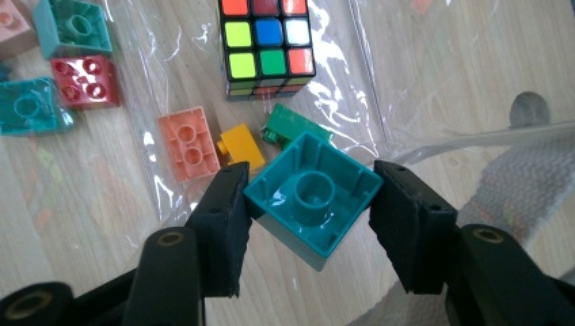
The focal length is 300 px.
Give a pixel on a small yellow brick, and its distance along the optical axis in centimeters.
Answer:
[243, 146], 20.1 centimeters

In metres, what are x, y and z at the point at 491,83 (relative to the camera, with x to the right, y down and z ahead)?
(0.197, -0.076, 0.282)

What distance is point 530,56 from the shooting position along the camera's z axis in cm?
29.1

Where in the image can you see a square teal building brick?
(311, 194)

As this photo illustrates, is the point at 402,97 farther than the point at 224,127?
Yes

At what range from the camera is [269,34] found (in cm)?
17.8

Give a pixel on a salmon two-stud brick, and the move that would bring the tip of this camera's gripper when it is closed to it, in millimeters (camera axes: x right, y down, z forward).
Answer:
(190,144), offset (-75, -19, 91)

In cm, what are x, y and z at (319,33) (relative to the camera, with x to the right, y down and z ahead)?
(2.7, -10.8, 24.5)

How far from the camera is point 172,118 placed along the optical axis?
20.1cm

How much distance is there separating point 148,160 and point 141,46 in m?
0.084

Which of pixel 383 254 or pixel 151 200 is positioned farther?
pixel 383 254

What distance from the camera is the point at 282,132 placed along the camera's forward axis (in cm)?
20.6

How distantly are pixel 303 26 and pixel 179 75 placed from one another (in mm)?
101

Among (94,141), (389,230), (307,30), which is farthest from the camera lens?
(94,141)

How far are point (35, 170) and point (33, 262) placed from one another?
0.064 meters

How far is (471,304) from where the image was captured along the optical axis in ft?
0.202

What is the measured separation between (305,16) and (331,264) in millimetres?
189

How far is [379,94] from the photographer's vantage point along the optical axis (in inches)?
10.11

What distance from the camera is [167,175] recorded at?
221 mm

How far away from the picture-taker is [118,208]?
0.214 m
